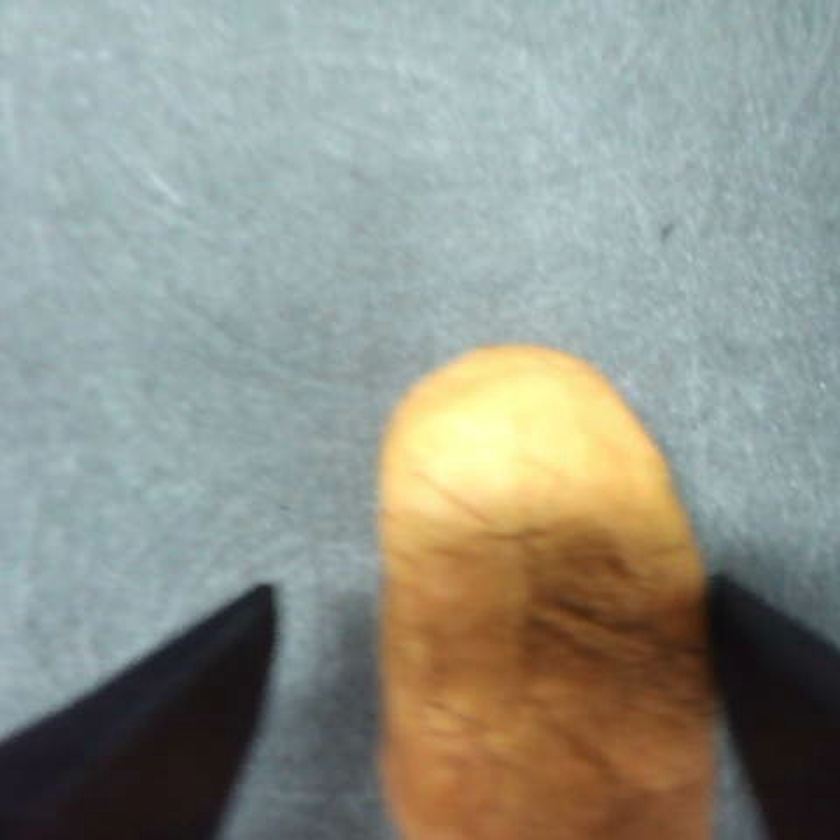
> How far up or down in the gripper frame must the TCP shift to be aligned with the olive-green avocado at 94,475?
This photo doesn't show any olive-green avocado.
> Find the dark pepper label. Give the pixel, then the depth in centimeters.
I can't find the dark pepper label in this picture.
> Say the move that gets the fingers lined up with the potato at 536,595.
0.6 centimetres to the right, then 0.8 centimetres up.
